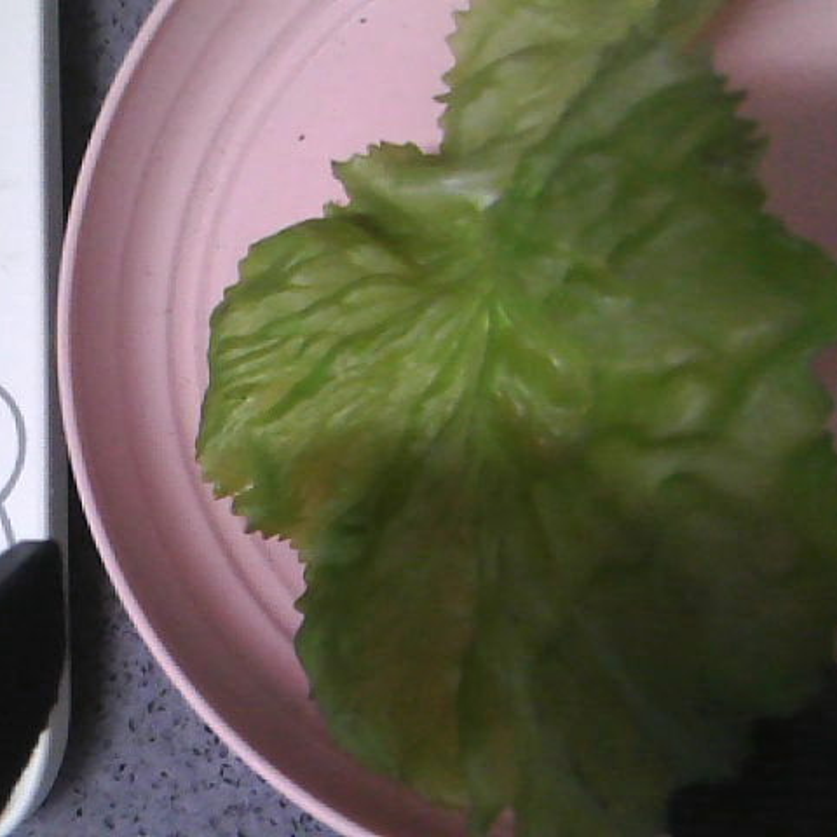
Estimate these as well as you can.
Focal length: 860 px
The horizontal offset in the image from the tool tip to the pink plate near [236, 100] is 1 in left.
Depth-wise, along the approach, the pink plate near [236, 100] lies in front of the fingers by 4 in.
